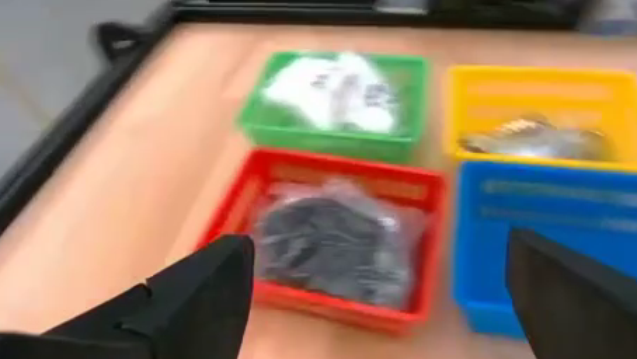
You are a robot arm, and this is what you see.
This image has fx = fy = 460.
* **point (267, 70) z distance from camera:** 0.41 metres
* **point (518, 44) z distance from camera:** 0.50 metres
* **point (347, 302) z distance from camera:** 0.26 metres
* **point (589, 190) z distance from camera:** 0.30 metres
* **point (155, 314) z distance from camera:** 0.07 metres
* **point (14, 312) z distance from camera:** 0.35 metres
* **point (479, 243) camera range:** 0.33 metres
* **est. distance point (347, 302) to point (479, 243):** 0.13 metres
